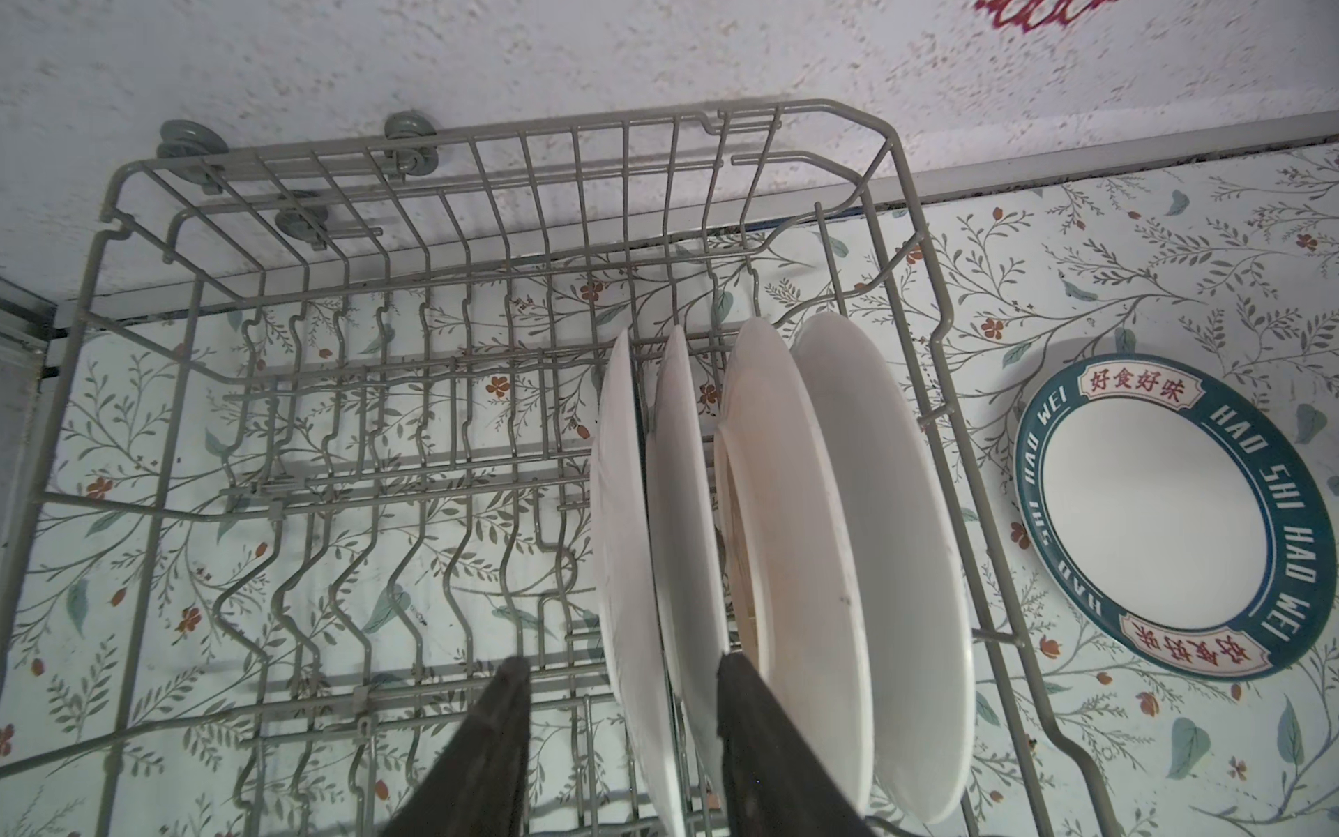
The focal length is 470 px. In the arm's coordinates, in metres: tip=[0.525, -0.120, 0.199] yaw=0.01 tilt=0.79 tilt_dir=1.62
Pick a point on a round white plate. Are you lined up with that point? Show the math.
Round white plate: pixel (621, 545)
Going straight down, the gripper lands at: (629, 663)
Offset right in the picture ≈ -0.002 m
Offset up in the picture ≈ 0.028 m
Picture right, in the arm's axes = (cos(yaw), sin(yaw)) = (cos(0.01), sin(0.01)) = (1.000, 0.010)
Picture up, in the arm's axes = (-sin(yaw), cos(yaw)) = (-0.010, 1.000)
Move = offset right × picture right + offset up × picture up = -0.002 × (1.000, 0.010) + 0.028 × (-0.010, 1.000) = (-0.002, 0.028) m
Goal = tip + move = (0.525, -0.120) + (-0.002, 0.028) = (0.523, -0.092) m
Length of the move = √((-0.002)² + 0.028²) = 0.028 m
Lined up (within 0.02 m)? 0.028 ≥ 0.02, so no
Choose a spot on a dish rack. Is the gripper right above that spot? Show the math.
Dish rack: pixel (476, 251)
Going straight down, the gripper lands at: (629, 663)
Offset right in the picture ≈ -0.116 m
Offset up in the picture ≈ 0.235 m
Picture right, in the arm's axes = (cos(yaw), sin(yaw)) = (cos(0.01), sin(0.01)) = (1.000, 0.010)
Picture up, in the arm's axes = (-sin(yaw), cos(yaw)) = (-0.010, 1.000)
Move = offset right × picture right + offset up × picture up = -0.116 × (1.000, 0.010) + 0.235 × (-0.010, 1.000) = (-0.118, 0.234) m
Goal = tip + move = (0.525, -0.120) + (-0.118, 0.234) = (0.407, 0.114) m
Length of the move = √((-0.118)² + 0.234²) = 0.262 m
Lined up (within 0.02 m)? 0.262 ≥ 0.02, so no
